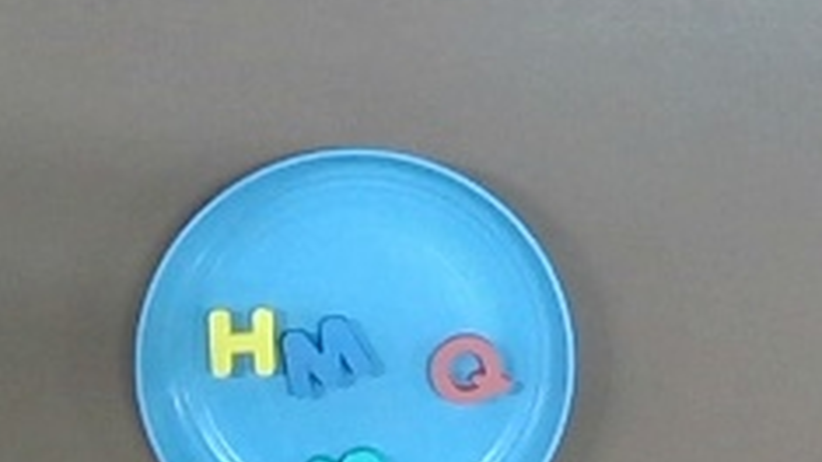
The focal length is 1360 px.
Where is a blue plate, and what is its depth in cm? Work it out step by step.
Location: (215, 453)
Edge pixels: (134, 364), (575, 364)
Apparent span = 575 - 134 = 441 px
Real span: about 20.0 cm
Distance = focal length * real span / apparent span = 1360 * 20.0 / 441 = 61.7 cm
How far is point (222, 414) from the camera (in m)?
0.627
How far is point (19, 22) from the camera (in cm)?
61.7
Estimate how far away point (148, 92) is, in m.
0.623
